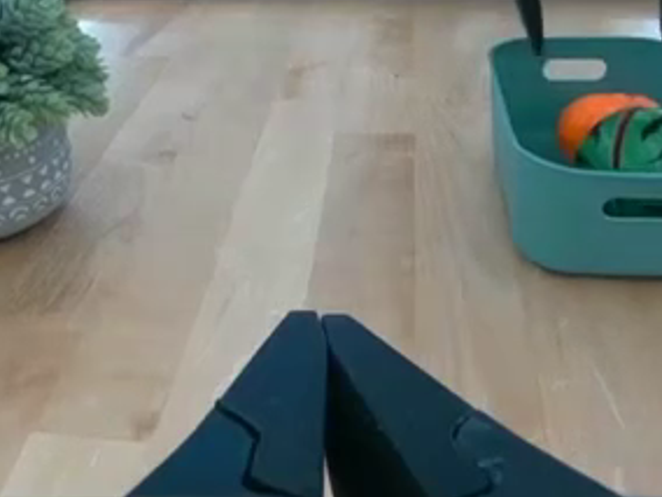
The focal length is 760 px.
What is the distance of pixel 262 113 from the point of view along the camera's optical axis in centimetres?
50.3

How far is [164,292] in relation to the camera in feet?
1.143

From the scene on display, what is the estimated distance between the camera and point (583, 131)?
38.7 centimetres

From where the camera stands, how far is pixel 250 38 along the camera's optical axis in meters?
0.622

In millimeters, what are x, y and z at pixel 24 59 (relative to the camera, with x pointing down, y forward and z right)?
(-87, 331, -141)

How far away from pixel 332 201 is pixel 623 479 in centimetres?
20.4

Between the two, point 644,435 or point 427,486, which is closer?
point 427,486

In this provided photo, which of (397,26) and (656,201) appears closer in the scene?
(656,201)

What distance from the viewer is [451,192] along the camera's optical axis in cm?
41.8

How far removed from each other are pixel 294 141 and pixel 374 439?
40.3cm

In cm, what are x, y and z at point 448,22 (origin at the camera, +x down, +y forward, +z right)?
(-19.1, 64.2, 9.8)

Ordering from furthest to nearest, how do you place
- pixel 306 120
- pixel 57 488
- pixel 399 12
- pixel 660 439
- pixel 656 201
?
pixel 399 12, pixel 306 120, pixel 656 201, pixel 660 439, pixel 57 488

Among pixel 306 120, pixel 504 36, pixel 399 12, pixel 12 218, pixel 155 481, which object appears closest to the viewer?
pixel 155 481

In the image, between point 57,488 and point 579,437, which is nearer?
point 57,488

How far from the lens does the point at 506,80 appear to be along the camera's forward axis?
0.432m

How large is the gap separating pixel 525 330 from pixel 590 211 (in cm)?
5.7

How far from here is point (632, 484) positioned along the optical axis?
0.872 ft

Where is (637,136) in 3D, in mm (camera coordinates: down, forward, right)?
(-50, 345, 134)

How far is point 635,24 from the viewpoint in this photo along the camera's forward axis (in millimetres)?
631

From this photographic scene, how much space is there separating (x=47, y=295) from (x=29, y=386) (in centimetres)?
5.9

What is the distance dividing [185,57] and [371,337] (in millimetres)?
532

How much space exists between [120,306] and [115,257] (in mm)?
40

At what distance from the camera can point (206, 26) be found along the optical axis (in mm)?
646
